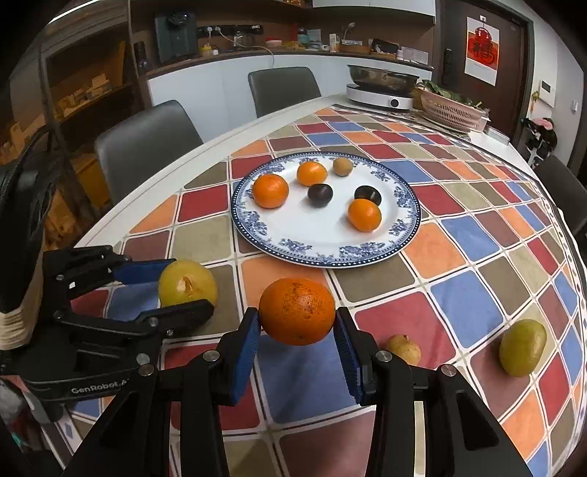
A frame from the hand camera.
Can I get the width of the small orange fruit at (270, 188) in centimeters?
3.9 centimetres

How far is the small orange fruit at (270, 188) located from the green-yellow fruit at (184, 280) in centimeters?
13.5 centimetres

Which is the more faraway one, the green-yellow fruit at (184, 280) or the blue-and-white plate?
the blue-and-white plate

